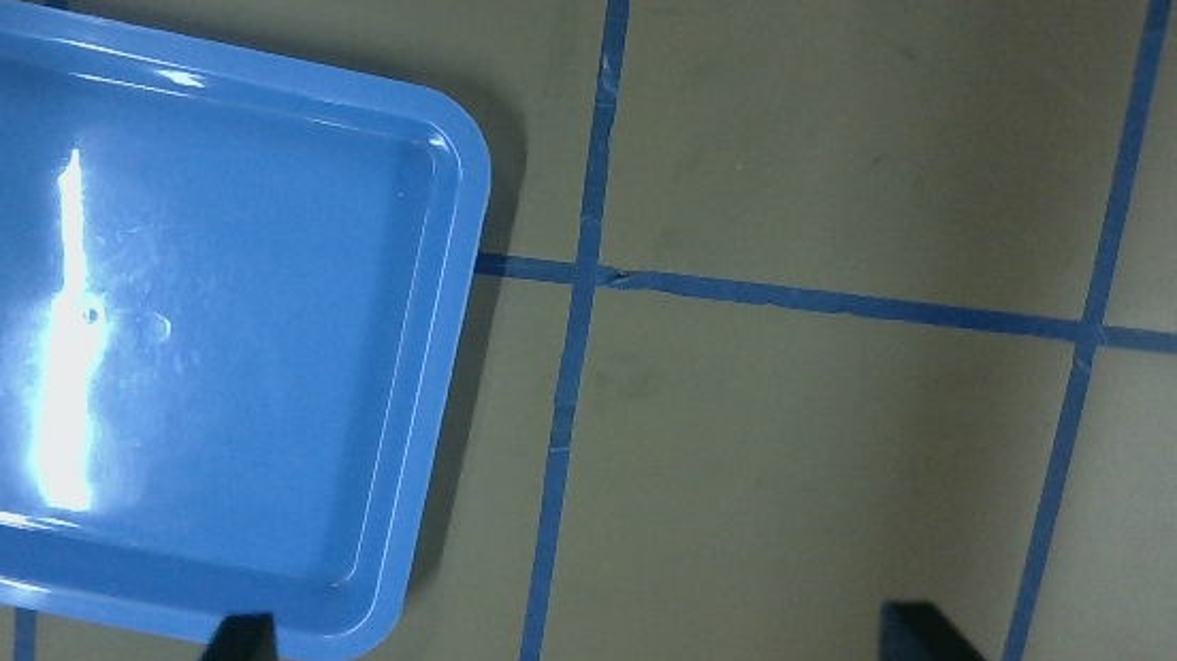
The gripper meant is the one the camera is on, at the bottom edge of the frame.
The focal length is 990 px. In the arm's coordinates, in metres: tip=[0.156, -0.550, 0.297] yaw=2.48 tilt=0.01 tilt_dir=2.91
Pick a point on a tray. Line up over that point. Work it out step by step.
Tray: pixel (141, 278)
Going straight down, the gripper lands at: (520, 328)
Gap right in the picture: about -0.172 m
Gap up in the picture: about 0.028 m
Picture right, in the arm's axes = (cos(yaw), sin(yaw)) = (cos(2.48), sin(2.48)) = (-0.789, 0.614)
Picture up, in the arm's axes = (-sin(yaw), cos(yaw)) = (-0.614, -0.789)
Move = gap right * picture right + gap up * picture up = -0.172 * (-0.789, 0.614) + 0.028 * (-0.614, -0.789) = (0.119, -0.128) m
New position = tip + move = (0.156, -0.550) + (0.119, -0.128) = (0.275, -0.678) m
Distance to move = sqrt(0.119^2 + (-0.128)^2) = 0.175 m
Lined up already (within 0.02 m)? 0.175 >= 0.02, so no
